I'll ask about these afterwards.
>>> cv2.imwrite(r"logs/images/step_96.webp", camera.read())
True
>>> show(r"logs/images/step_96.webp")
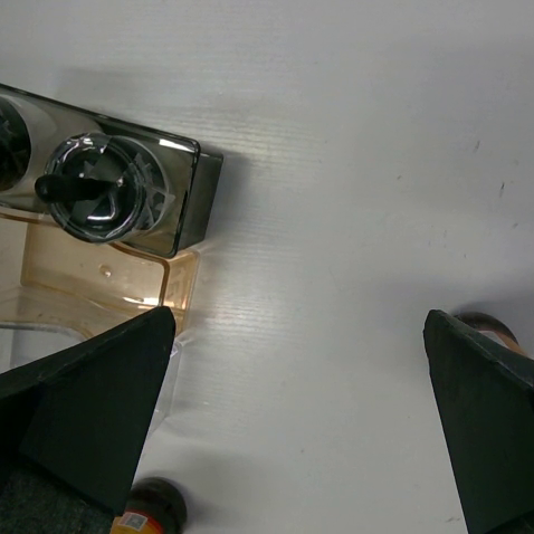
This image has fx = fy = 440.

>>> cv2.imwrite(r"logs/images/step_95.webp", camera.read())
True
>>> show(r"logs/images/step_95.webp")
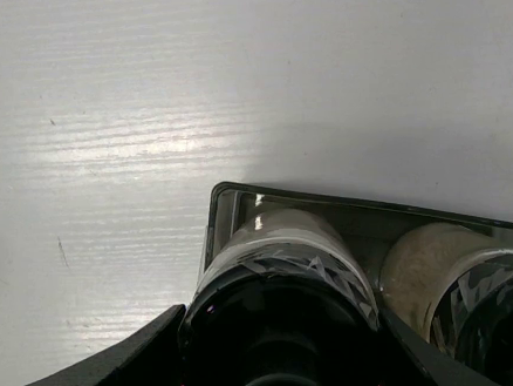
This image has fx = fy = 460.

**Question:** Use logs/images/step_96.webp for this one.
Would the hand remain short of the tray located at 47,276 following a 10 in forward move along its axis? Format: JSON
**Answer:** {"value": false}

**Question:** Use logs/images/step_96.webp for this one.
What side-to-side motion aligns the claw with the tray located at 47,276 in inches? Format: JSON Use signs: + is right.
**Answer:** {"right_in": -8.9}

